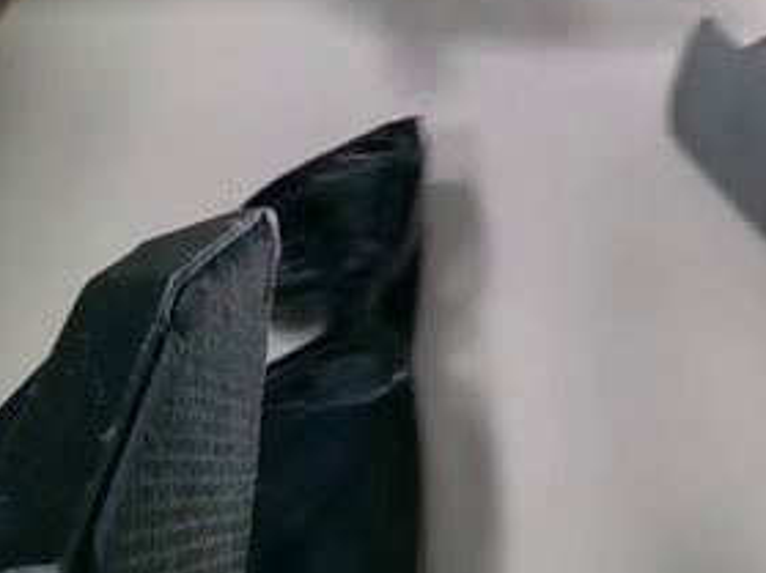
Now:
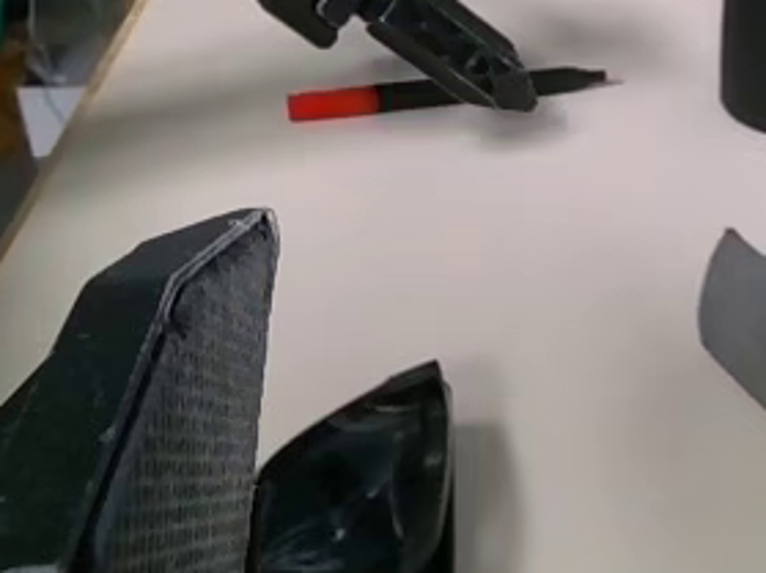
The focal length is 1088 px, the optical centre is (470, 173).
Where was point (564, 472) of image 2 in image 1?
[528, 228]
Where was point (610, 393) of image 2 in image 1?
[579, 166]
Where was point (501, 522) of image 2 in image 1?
[466, 263]
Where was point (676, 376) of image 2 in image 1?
[642, 157]
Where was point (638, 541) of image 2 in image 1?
[591, 287]
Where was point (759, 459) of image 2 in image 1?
[710, 230]
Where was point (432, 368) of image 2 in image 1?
[413, 121]
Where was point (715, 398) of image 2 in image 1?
[675, 178]
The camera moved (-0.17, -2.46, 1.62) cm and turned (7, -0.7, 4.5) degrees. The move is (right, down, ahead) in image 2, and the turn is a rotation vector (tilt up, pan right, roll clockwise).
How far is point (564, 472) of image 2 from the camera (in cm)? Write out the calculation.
Same point in image 1: (528, 228)
Lens distortion: small
With the camera's turn undone = (528, 228) rotated by (-7, 0.7, -4.5) degrees = (552, 357)
Disparity in y = 357 - 472 = -115 px
Pixels from centre = 357 - 173 = 184 px
Depth = (focal length * move down - pixels from centre * move ahead) / disparity = (1088 * (-2.46) - 184 * 1.62) / (-115) = (-2676.48 - 298.08) / (-115) = -2974.56 / (-115) = 25.9 cm
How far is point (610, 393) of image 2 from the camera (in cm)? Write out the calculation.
Same point in image 1: (579, 166)
Lens distortion: small
With the camera's turn undone = (579, 166) rotated by (-7, 0.7, -4.5) degrees = (598, 290)
Disparity in y = 290 - 393 = -103 px
Pixels from centre = 290 - 173 = 117 px
Depth = (focal length * move down - pixels from centre * move ahead) / disparity = (1088 * (-2.46) - 117 * 1.62) / (-103) = (-2676.48 - 189.54) / (-103) = -2866.02 / (-103) = 27.8 cm
